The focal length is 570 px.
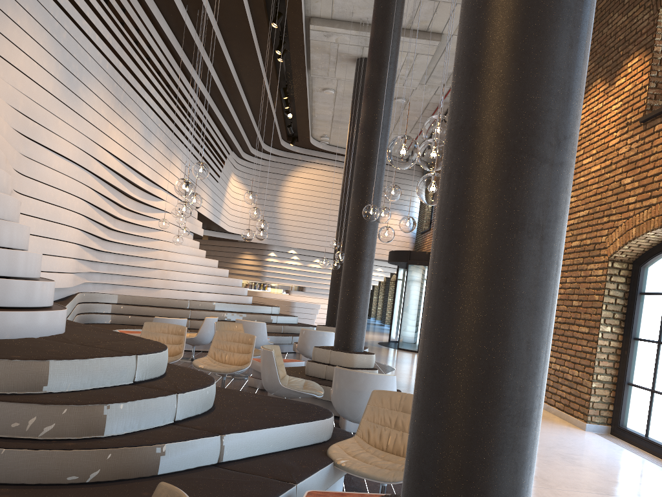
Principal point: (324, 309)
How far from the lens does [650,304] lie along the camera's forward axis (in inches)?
271

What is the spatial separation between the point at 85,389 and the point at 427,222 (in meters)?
18.6

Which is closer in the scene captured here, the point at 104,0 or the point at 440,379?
the point at 440,379

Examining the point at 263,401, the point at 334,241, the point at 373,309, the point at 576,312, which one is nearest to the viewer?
the point at 263,401

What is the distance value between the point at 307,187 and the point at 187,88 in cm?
807

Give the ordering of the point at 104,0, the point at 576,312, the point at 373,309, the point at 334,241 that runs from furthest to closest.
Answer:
the point at 373,309
the point at 334,241
the point at 576,312
the point at 104,0

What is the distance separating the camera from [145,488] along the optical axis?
2711mm

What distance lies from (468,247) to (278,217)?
58.0 ft

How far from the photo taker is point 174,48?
978 cm

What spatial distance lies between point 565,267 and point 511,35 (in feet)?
24.9

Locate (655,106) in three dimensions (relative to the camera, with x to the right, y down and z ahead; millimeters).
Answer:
(3946, -2428, 6798)

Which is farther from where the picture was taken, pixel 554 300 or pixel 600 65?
pixel 600 65

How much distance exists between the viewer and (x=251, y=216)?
7.63 meters

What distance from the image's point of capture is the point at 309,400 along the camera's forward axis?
6.62m

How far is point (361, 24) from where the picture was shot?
32.9 ft

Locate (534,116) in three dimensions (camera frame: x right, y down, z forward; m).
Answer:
(0.56, -0.51, 1.51)

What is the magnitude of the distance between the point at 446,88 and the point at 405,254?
4731 millimetres

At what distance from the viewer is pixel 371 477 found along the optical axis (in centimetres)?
336

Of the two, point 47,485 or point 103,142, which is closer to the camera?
point 47,485

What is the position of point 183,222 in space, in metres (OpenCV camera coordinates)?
(-2.22, -1.38, 9.01)

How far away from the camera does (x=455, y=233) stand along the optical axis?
1591 millimetres

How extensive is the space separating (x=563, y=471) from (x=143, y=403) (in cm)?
401

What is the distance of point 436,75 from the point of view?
11935 mm
